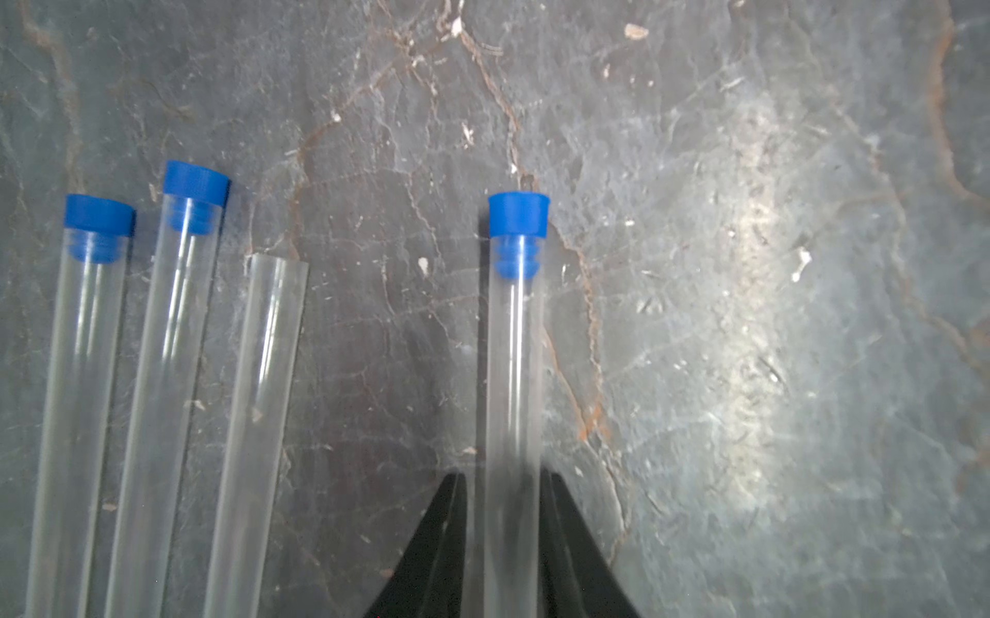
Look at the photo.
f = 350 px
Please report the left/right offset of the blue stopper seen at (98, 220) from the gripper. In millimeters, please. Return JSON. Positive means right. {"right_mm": -141}
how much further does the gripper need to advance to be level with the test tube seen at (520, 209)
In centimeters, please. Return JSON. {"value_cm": 3.1}
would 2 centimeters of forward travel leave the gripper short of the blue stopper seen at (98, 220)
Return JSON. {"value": true}
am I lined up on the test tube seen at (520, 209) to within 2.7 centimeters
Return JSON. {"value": false}
